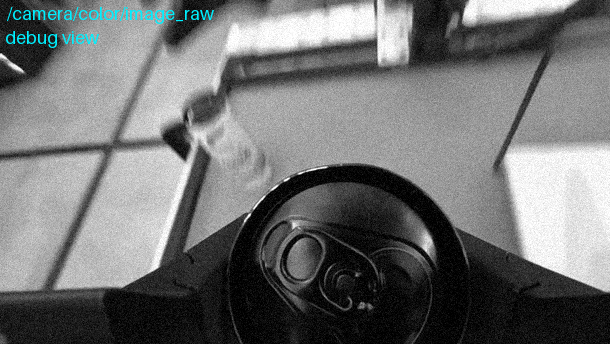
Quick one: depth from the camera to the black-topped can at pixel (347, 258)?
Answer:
7.8 centimeters
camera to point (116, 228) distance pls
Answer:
157.2 centimeters
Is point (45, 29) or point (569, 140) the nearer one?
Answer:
point (569, 140)
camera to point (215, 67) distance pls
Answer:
201.6 centimeters
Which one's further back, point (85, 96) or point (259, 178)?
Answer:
point (85, 96)
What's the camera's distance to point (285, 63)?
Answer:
57.9 centimeters
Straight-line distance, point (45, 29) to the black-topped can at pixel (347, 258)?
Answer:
342.8 centimeters
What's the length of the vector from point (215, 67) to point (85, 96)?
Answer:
104.6 centimeters
